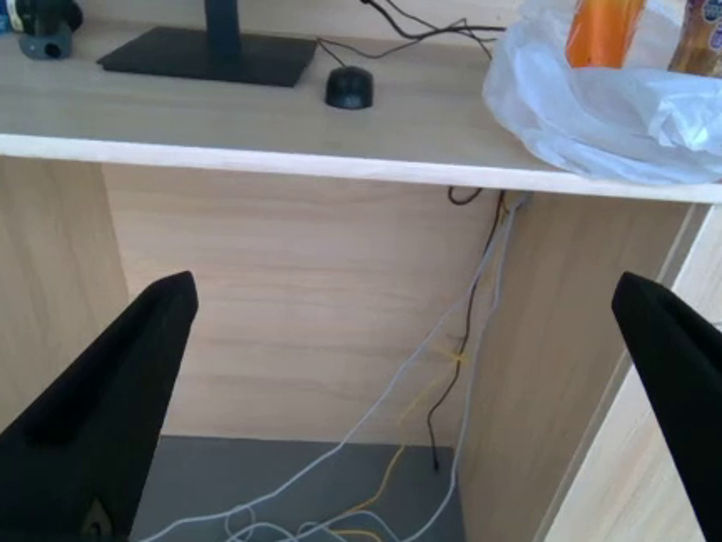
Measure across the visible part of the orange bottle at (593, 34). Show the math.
Actual span ≈ 5.5 cm
Edges: (570, 34), (632, 34)
Apparent span = 632 − 570 = 62 px
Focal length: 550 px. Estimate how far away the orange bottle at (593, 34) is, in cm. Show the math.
Depth = focal length × actual span ÷ apparent span = 550 × 5.5 ÷ 62 = 48.8 cm
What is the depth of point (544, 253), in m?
0.811
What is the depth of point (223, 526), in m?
1.196
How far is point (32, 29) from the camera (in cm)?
63.7
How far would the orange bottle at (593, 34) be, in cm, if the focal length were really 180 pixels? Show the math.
Depth = focal length × actual span ÷ apparent span = 180 × 5.5 ÷ 62 = 16.0 cm
